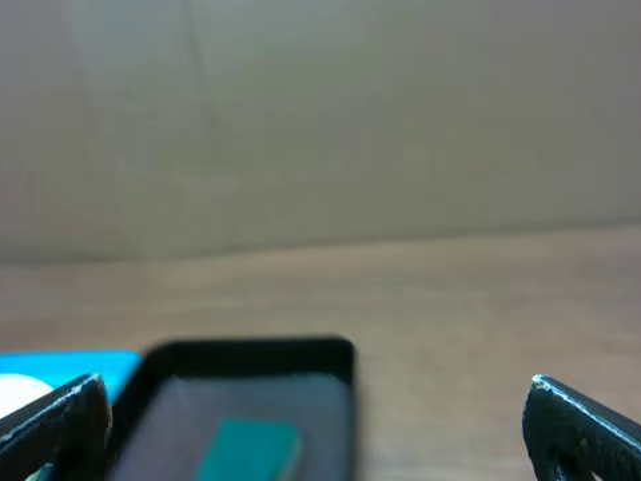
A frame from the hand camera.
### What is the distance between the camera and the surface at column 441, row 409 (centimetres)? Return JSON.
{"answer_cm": 33.3}

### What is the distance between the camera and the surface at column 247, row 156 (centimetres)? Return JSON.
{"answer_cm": 59.8}

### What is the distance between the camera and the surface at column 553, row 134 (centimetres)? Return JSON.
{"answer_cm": 56.1}

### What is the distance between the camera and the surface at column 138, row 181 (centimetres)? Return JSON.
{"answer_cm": 62.3}

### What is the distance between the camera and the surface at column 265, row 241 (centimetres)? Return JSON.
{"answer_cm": 65.3}

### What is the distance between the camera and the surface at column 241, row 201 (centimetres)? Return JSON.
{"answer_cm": 62.7}

